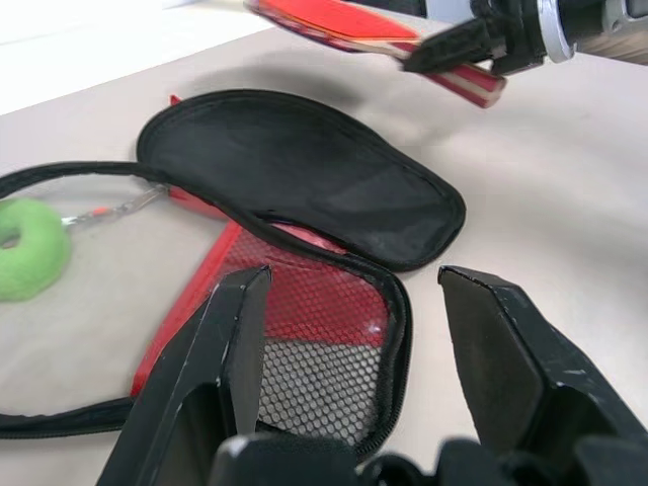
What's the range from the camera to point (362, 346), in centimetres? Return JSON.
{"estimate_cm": 20.0}
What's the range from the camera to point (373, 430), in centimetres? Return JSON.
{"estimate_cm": 16.7}
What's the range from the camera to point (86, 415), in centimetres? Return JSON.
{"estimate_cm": 15.8}
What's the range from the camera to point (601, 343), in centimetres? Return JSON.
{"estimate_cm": 21.7}
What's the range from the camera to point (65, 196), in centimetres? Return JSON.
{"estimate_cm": 26.6}
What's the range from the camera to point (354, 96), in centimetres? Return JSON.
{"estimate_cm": 41.6}
